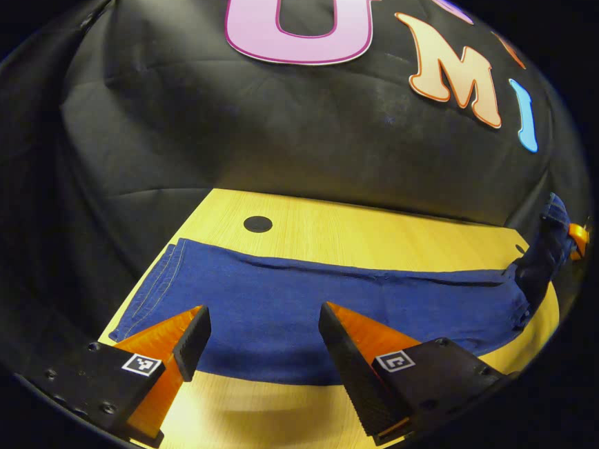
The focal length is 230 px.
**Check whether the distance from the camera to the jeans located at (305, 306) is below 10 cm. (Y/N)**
N.

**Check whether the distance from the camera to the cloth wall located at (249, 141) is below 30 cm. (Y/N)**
N.

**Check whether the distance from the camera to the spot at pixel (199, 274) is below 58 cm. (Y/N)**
Y.

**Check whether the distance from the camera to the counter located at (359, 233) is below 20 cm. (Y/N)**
N.

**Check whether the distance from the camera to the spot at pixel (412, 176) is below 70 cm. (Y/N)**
Y.

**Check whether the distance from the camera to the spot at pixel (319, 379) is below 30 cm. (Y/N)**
Y.

